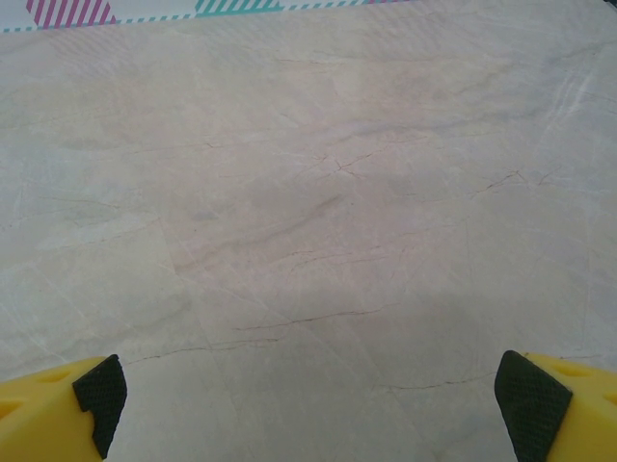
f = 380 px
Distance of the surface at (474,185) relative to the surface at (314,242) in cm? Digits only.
10
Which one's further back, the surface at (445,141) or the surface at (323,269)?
surface at (445,141)
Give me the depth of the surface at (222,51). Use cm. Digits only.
32
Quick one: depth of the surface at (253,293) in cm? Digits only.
18
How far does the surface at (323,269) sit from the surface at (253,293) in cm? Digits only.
4
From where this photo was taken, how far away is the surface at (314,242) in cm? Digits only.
19
